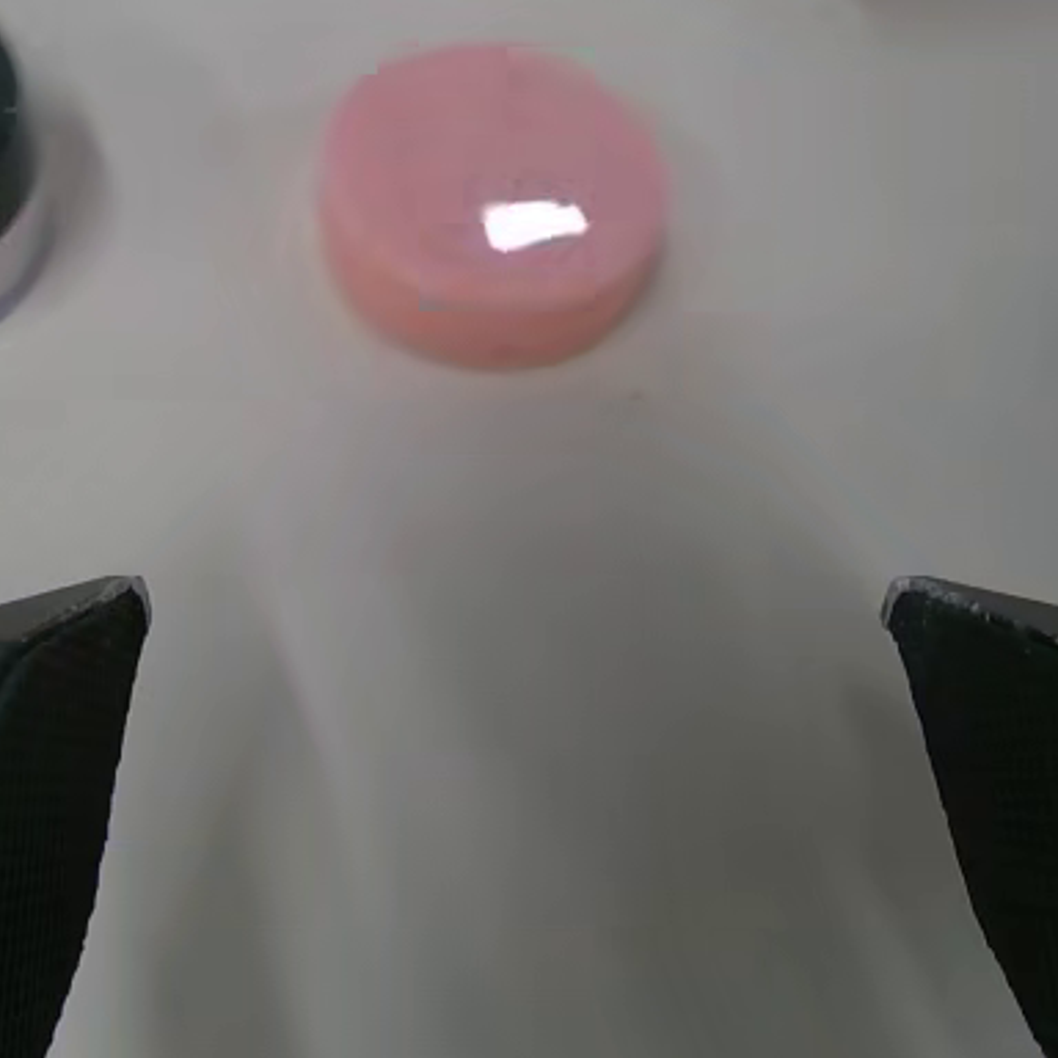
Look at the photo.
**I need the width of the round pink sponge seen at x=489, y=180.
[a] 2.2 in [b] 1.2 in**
a

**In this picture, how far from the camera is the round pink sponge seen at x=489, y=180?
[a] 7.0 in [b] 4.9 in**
a

